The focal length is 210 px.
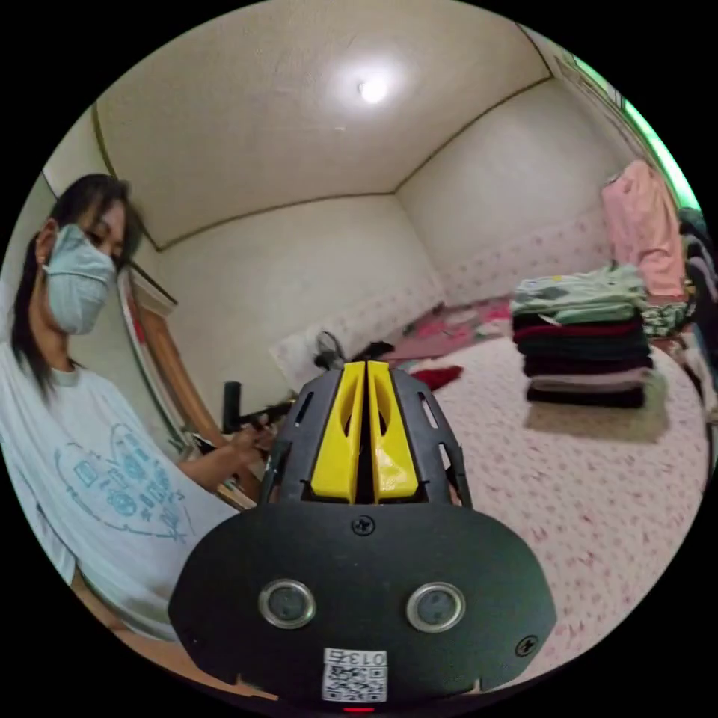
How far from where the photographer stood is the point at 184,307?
1518 mm

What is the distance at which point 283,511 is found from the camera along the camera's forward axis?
0.047m

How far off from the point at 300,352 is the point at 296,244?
3.841ft

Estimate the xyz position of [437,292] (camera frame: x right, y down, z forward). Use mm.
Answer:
(1122, -1053, 2842)

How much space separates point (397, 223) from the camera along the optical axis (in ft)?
8.456

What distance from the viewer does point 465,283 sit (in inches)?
98.33

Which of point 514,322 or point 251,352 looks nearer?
point 514,322

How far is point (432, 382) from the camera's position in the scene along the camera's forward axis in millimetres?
826

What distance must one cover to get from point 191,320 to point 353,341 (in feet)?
5.458

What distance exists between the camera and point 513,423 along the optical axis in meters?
0.469

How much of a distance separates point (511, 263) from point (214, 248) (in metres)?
3.180

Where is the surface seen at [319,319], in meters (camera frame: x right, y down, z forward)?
(-0.421, -0.464, 2.130)

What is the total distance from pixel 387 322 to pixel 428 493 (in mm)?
2490

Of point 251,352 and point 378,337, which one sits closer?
point 251,352

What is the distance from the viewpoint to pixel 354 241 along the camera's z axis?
2.285 m

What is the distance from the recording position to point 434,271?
111.55 inches

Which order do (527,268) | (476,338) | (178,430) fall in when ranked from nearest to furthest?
(178,430), (476,338), (527,268)

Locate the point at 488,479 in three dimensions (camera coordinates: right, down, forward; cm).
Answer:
(28.2, 25.2, 37.2)

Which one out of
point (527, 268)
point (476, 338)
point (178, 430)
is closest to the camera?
point (178, 430)

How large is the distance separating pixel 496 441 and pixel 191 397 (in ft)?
6.398

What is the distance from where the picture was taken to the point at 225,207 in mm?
1410

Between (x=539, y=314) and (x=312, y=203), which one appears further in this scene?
(x=312, y=203)

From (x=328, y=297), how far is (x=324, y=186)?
1323 mm
